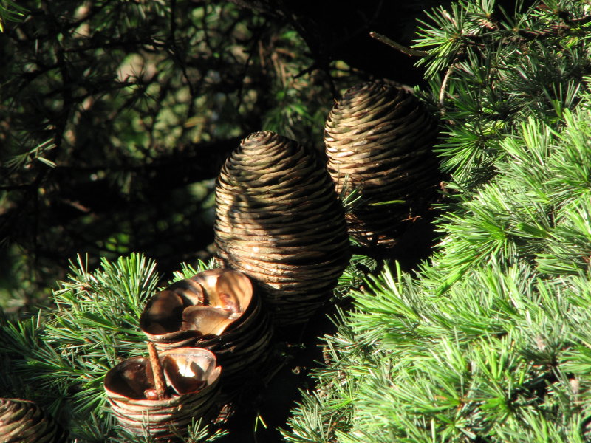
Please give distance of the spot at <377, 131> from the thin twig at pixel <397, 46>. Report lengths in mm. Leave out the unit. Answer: 43
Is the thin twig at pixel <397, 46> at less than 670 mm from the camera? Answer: yes
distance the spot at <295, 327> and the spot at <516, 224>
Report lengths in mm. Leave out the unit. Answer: 120
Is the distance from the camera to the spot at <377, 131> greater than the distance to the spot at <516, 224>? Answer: yes
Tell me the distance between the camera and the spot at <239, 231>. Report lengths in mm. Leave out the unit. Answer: 366
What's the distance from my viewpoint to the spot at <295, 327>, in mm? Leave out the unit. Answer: 383
